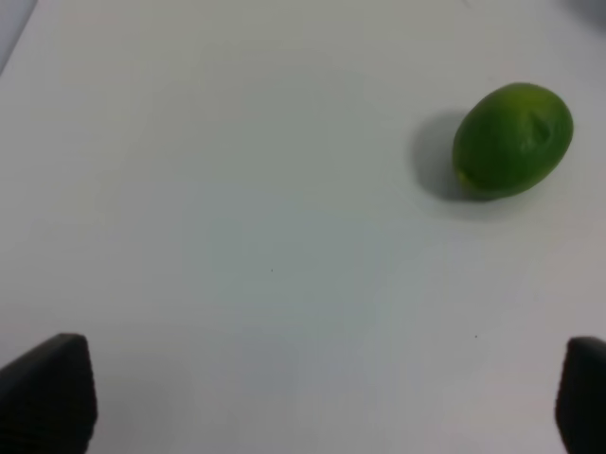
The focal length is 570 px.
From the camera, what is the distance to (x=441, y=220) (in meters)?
0.41

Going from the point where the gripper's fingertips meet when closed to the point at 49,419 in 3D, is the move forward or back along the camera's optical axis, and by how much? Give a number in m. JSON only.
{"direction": "back", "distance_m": 0.019}

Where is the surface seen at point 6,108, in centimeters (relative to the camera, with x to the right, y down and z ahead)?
(-23.0, -9.3, 44.2)

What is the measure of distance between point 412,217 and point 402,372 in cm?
11.2

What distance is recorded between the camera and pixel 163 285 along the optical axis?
37.9cm

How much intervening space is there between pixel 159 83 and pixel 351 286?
0.736 ft

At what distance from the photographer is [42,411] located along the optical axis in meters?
0.10

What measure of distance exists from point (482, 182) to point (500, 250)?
5.1 centimetres

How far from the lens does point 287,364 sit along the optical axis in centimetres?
35.3

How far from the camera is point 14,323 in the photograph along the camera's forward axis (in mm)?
364

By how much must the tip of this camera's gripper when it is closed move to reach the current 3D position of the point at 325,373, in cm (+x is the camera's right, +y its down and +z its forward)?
(0.7, 5.7, 22.7)

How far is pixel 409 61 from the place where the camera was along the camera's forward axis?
0.47 meters

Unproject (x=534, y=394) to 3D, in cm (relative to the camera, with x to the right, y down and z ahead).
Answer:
(13.5, 9.8, 34.7)

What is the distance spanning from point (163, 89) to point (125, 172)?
0.08 meters

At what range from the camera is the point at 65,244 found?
0.39 meters

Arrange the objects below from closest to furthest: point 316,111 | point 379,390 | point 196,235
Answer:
point 379,390 → point 196,235 → point 316,111

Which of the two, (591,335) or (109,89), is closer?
(591,335)

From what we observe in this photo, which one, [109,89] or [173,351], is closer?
[173,351]

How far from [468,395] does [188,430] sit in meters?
0.17

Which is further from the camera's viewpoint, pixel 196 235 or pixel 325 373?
pixel 196 235

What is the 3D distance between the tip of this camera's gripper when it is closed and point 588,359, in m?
0.05

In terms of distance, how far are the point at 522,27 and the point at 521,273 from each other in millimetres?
227

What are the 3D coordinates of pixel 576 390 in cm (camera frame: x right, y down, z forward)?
(5.4, 3.2, 11.7)

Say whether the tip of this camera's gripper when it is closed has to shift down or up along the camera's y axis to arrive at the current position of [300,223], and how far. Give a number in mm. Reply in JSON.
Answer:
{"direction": "up", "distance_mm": 35}

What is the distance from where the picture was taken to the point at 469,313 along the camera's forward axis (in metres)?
0.37

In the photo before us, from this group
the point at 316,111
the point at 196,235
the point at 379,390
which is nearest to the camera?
the point at 379,390

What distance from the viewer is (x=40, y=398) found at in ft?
0.33
